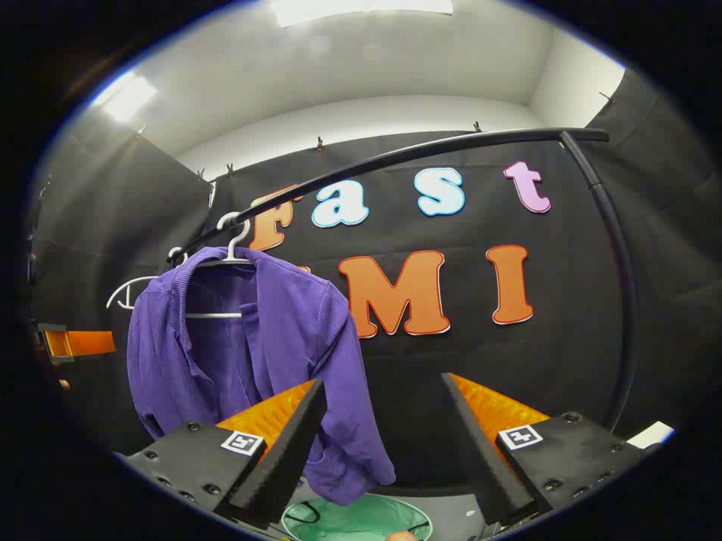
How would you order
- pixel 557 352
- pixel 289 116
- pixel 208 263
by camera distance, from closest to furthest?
pixel 208 263 < pixel 557 352 < pixel 289 116

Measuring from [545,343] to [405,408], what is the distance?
0.597 metres

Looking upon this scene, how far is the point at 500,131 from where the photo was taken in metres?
0.199

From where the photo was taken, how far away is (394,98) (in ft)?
5.885

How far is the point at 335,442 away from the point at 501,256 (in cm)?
83.9

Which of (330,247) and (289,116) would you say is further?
(289,116)

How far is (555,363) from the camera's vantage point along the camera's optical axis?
623 millimetres

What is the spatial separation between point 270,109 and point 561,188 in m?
2.662

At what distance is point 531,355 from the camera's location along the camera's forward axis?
66.3cm

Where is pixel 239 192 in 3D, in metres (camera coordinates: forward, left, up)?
(1.144, 0.680, 0.490)

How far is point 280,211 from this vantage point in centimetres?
104.0

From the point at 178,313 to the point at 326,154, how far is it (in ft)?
3.680

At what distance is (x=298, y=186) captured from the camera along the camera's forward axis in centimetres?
32.1

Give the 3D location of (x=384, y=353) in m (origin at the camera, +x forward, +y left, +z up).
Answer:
(0.802, -0.081, -0.336)

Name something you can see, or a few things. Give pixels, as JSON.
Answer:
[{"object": "white hanger", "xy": [227, 260]}]

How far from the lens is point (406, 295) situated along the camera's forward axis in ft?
2.732

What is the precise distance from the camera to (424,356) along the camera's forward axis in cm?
76.7

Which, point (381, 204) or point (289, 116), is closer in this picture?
point (381, 204)
